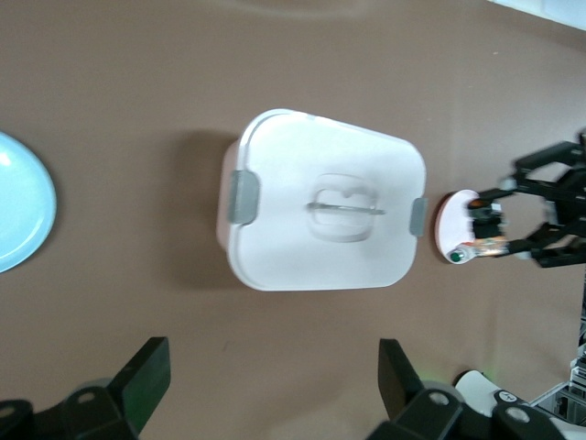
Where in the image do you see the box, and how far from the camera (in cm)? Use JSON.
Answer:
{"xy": [284, 247], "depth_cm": 46.9}

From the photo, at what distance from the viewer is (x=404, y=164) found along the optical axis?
566 millimetres

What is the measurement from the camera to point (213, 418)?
0.62 metres

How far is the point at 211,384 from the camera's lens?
0.61 metres

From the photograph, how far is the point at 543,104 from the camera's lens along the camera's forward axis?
1009 millimetres

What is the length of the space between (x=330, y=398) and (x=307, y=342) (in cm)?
15.0

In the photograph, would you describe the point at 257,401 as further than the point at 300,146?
Yes

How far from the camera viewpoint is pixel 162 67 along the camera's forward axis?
0.51 m

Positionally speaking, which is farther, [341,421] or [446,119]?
[446,119]

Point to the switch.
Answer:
(483, 246)

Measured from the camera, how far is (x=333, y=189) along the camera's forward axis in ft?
1.64

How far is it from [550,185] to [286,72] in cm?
42.9

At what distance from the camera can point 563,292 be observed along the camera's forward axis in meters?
1.21

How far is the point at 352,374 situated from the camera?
0.77 metres

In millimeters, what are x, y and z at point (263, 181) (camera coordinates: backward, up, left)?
(-443, 53, 41)

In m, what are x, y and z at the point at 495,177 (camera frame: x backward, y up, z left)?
(-0.937, 0.124, -0.531)

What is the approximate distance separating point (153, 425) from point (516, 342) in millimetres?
1059

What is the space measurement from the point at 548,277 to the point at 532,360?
0.28 m

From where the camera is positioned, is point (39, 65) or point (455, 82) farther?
point (455, 82)
